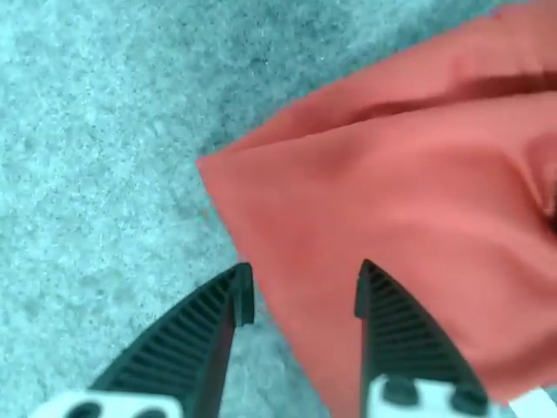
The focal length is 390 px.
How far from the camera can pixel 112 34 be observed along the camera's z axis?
0.16m

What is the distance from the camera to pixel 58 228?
0.18 m

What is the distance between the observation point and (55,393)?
0.20m

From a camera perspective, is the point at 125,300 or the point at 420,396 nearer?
the point at 420,396

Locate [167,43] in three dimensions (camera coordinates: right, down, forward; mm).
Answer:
(-46, -69, 164)

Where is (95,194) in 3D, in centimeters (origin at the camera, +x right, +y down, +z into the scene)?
(-8.3, -0.7, 18.0)

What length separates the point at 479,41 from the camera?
0.15m

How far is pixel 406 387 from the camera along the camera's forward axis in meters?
0.08

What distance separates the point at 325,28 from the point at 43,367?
21.2cm

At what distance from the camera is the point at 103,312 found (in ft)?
0.64

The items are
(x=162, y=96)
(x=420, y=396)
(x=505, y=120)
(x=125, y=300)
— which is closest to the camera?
(x=420, y=396)

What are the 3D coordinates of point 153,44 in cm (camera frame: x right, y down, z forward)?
(-5.1, -6.9, 16.4)

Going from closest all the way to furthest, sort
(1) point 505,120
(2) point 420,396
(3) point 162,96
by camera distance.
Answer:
(2) point 420,396
(1) point 505,120
(3) point 162,96

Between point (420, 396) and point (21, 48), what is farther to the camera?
point (21, 48)

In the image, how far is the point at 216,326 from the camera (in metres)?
0.10

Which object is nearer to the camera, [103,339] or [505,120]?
[505,120]

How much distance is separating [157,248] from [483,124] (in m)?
0.15

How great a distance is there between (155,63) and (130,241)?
3.18 inches

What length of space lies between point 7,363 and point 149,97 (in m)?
0.16

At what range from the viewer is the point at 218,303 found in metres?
0.11

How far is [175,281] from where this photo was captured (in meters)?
0.19

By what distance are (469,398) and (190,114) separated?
14.3 cm

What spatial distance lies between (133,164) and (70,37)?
0.187 ft
